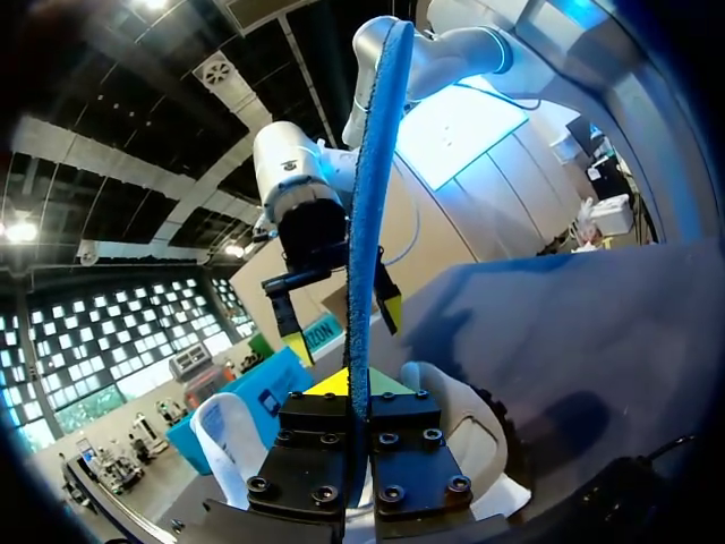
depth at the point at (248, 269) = 2.53 metres
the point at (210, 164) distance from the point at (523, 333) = 6.48 metres
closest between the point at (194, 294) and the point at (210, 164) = the point at (210, 164)
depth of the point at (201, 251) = 7.06 metres
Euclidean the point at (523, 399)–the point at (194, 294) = 9.28 metres
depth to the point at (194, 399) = 2.12 metres
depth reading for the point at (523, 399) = 0.16 metres
